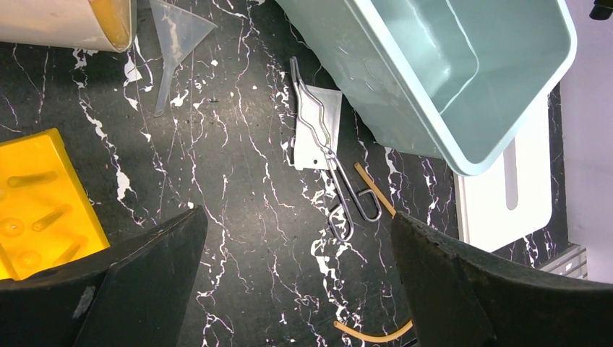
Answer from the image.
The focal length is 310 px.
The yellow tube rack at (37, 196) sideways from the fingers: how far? Left: 8.9 inches
